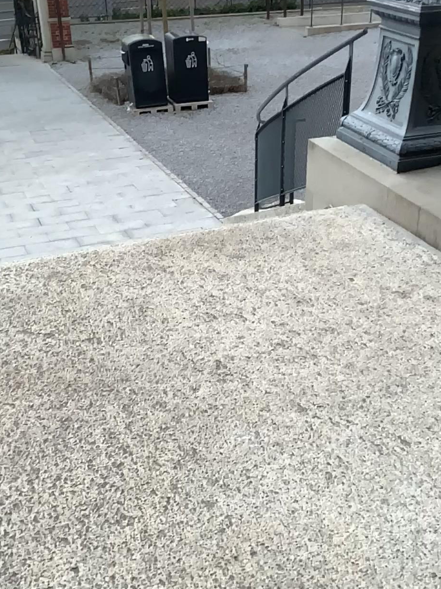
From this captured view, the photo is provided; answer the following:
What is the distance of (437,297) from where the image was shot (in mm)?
2982

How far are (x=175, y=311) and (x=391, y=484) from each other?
1.20 meters

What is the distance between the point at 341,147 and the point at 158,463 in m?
2.54

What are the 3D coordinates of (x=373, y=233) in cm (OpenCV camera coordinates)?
(72, -29, 357)

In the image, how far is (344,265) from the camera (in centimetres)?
328

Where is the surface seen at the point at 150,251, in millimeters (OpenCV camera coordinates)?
(-313, -195, 3465)

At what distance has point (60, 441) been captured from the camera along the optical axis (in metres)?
2.26

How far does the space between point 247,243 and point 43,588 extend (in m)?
2.02

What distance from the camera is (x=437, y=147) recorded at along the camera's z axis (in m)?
3.90

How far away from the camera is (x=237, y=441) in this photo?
2.22 m

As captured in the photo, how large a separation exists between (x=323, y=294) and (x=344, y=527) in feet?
4.24

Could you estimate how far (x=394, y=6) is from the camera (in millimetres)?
3790

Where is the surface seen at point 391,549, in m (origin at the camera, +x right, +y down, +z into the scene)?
(0.42, 0.62, 1.82)

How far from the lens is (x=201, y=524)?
76.0 inches

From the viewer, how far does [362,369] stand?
8.36 ft

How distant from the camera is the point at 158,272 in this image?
3262 mm
